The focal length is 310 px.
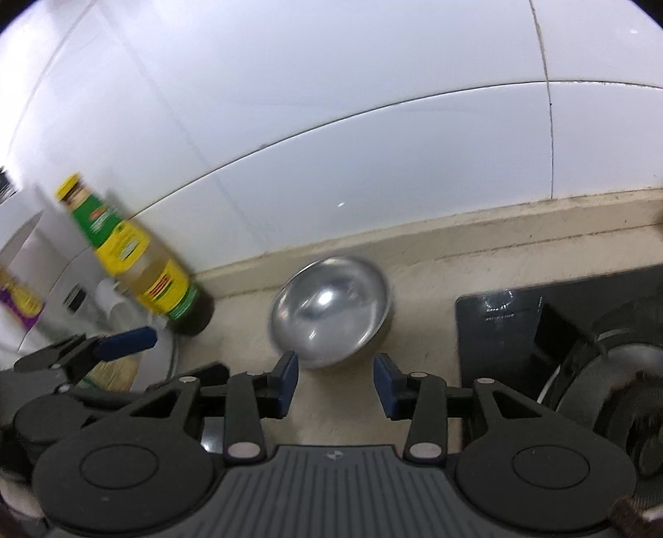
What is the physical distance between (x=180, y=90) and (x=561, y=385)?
15.79 inches

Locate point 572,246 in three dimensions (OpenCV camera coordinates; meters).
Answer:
(0.253, -0.043, 0.254)

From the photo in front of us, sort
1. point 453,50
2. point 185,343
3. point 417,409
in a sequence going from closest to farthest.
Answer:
point 417,409 < point 453,50 < point 185,343

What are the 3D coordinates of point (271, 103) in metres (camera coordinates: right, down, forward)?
(-0.054, -0.157, 0.226)

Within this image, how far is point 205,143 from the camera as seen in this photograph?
0.855 ft

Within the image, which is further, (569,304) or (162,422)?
(569,304)

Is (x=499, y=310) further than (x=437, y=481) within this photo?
Yes

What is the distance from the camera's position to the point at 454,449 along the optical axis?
7.22 inches

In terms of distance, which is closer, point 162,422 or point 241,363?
point 162,422

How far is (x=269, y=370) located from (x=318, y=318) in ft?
0.263

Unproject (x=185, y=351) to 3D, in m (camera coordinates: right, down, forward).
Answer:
(-0.208, 0.089, 0.389)

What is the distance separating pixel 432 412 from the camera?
71 mm

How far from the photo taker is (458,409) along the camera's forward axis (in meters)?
0.087

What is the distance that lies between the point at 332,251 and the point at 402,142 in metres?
0.142

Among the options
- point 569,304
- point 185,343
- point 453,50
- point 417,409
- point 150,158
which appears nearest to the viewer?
point 417,409

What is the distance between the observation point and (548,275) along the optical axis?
0.818ft

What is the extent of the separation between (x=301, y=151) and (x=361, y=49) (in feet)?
0.357

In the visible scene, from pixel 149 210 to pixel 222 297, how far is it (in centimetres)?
16.5

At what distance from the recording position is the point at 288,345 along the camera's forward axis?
0.902 ft

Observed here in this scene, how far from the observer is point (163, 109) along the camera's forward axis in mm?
230

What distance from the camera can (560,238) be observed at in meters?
0.265

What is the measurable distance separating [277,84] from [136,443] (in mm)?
258

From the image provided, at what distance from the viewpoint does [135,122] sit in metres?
0.239
